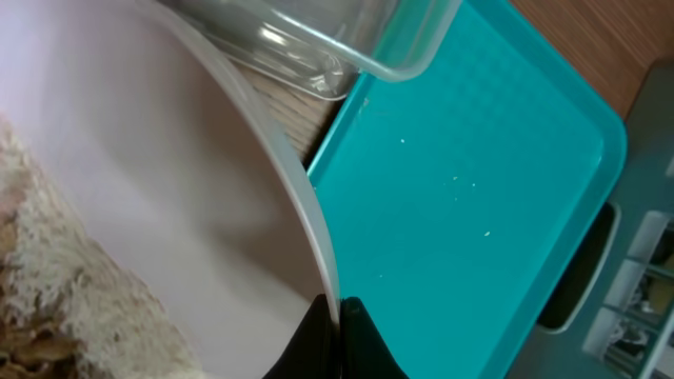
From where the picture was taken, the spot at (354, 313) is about 0.08 m away.
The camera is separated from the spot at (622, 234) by 0.34 m.
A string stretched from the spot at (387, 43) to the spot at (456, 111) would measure 0.09 m.
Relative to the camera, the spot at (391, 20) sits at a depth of 0.24 m.
